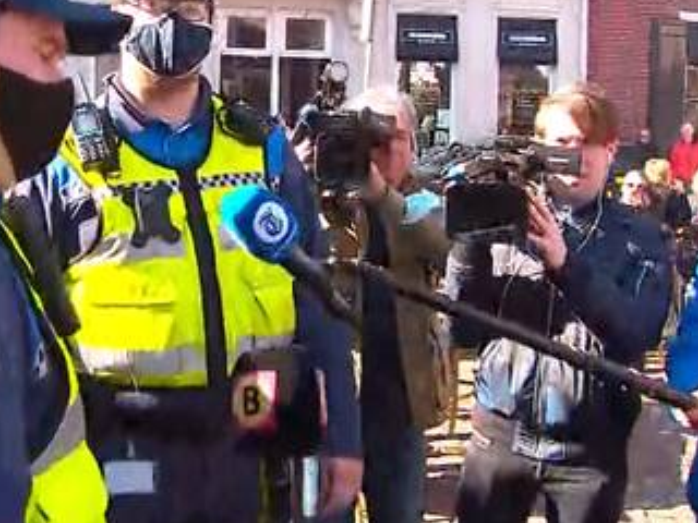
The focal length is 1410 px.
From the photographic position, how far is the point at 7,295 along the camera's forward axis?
1.64 metres

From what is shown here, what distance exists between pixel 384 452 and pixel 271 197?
6.06 ft

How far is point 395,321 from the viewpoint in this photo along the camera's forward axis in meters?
4.65

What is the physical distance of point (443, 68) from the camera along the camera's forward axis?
23.4 m

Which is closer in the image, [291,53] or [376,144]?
[376,144]

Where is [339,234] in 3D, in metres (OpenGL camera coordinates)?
(-0.03, 0.09, -4.85)

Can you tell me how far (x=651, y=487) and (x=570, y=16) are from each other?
697 inches

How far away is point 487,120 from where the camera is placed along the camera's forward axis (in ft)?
77.2

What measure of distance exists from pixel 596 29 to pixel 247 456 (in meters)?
21.4

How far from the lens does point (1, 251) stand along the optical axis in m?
1.68

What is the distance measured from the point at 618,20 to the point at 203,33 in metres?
21.2

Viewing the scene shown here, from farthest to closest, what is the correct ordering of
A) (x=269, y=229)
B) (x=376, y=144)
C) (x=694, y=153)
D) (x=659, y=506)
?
(x=694, y=153), (x=659, y=506), (x=376, y=144), (x=269, y=229)

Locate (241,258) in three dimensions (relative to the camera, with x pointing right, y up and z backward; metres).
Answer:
(-0.26, 0.01, -3.36)

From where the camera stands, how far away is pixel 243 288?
3377 mm

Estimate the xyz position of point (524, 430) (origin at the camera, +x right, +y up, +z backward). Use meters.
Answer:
(0.47, -0.46, -3.84)

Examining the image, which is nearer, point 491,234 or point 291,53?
point 491,234

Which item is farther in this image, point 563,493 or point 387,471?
point 387,471

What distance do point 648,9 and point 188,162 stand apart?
21640mm

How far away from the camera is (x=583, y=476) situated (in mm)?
3804

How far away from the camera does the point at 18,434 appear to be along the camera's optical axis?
160 centimetres

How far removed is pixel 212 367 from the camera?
329 cm

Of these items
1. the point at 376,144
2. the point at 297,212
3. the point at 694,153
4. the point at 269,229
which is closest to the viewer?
the point at 269,229

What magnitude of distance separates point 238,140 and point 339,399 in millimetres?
706
